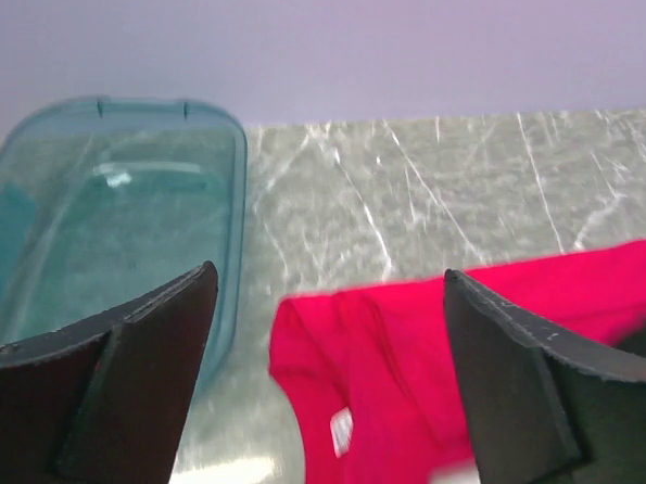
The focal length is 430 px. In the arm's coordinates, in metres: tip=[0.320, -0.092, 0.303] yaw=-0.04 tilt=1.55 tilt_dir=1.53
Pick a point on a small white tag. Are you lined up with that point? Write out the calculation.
Small white tag: pixel (341, 421)
Going straight down, the gripper lands at: (295, 447)
Error right in the picture: about 0.038 m
Error up in the picture: about 0.018 m
Picture right, in the arm's axes = (cos(yaw), sin(yaw)) = (cos(-0.04), sin(-0.04)) = (0.999, -0.040)
Picture up, in the arm's axes = (-sin(yaw), cos(yaw)) = (0.040, 0.999)
Move = error right * picture right + error up * picture up = 0.038 * (0.999, -0.040) + 0.018 * (0.040, 0.999) = (0.039, 0.016) m
New position = tip + move = (0.320, -0.092) + (0.039, 0.016) = (0.359, -0.076) m
Distance to move = sqrt(0.039^2 + 0.016^2) = 0.042 m
Lined up (within 0.02 m)? 0.042 >= 0.02, so no
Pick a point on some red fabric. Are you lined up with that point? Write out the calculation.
Red fabric: pixel (365, 351)
Going straight down, the gripper lands at: (295, 447)
Error right in the picture: about 0.063 m
Error up in the picture: about 0.088 m
Picture right, in the arm's axes = (cos(yaw), sin(yaw)) = (cos(-0.04), sin(-0.04)) = (0.999, -0.040)
Picture up, in the arm's axes = (-sin(yaw), cos(yaw)) = (0.040, 0.999)
Move = error right * picture right + error up * picture up = 0.063 * (0.999, -0.040) + 0.088 * (0.040, 0.999) = (0.066, 0.085) m
New position = tip + move = (0.320, -0.092) + (0.066, 0.085) = (0.386, -0.007) m
Distance to move = sqrt(0.066^2 + 0.085^2) = 0.108 m
Lined up (within 0.02 m)? 0.108 >= 0.02, so no
